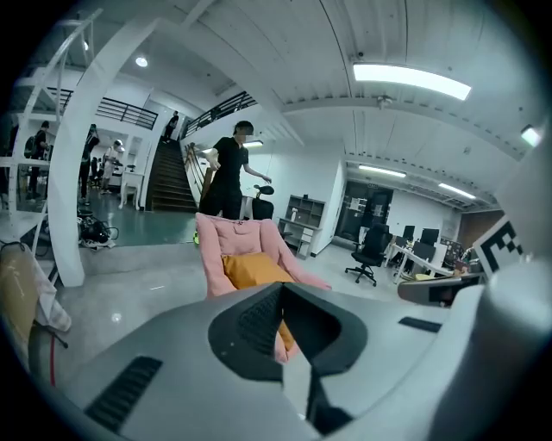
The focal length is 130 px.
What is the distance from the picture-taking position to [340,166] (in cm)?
285.4

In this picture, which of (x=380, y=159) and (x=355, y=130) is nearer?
(x=355, y=130)

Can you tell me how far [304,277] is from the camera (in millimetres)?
778

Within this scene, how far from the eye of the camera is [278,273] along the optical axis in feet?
2.339

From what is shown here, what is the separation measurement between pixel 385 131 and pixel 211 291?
3232mm

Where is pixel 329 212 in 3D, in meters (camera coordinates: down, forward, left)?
(-0.168, 2.937, -1.224)

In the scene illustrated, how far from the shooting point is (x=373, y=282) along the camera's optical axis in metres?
1.998

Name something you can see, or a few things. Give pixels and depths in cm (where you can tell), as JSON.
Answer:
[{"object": "staircase", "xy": [170, 180], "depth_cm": 308.6}, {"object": "railed gallery", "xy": [116, 108]}]

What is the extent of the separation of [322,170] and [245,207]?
2253 mm

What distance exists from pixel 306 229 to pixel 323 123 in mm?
2213

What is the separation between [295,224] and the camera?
9.130 feet

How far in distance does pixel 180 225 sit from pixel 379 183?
5551 millimetres

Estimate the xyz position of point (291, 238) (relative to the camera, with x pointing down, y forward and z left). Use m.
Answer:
(0.455, 3.105, -0.340)

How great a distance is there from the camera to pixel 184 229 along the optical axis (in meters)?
1.785

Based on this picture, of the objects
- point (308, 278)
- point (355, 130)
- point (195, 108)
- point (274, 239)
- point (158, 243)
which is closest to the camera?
point (308, 278)

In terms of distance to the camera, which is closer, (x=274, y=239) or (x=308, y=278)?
(x=308, y=278)

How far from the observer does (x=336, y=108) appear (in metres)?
1.504

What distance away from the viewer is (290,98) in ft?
5.732
